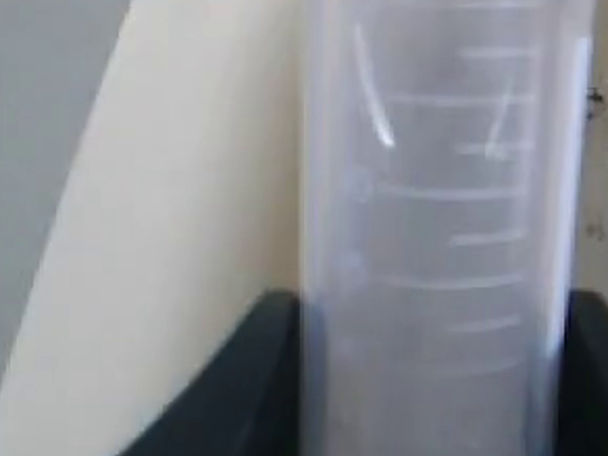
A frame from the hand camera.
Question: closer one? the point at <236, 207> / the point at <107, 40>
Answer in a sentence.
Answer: It's the point at <236, 207>.

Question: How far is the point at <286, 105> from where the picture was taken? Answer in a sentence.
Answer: I'd say 323 millimeters.

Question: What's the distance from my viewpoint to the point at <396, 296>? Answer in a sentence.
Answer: That's 96 millimeters.

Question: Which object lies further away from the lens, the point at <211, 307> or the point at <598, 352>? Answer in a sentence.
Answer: The point at <211, 307> sits farther back.

